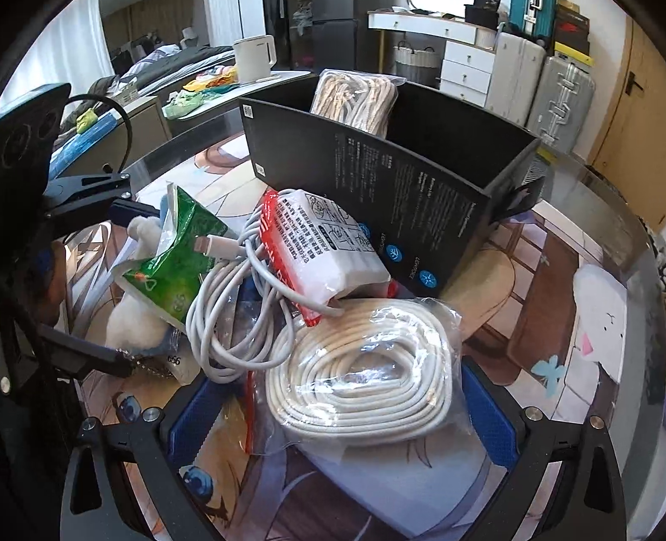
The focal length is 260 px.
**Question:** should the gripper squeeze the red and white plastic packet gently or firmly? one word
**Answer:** gently

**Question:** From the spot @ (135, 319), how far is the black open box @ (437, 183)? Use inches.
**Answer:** 5.4 in

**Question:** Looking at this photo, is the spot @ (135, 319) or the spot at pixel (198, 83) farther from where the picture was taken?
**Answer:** The spot at pixel (198, 83)

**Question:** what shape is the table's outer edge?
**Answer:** rounded

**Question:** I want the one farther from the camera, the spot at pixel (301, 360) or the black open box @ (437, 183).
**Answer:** The spot at pixel (301, 360)

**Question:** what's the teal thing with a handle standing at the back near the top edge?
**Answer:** a hard case or suitcase

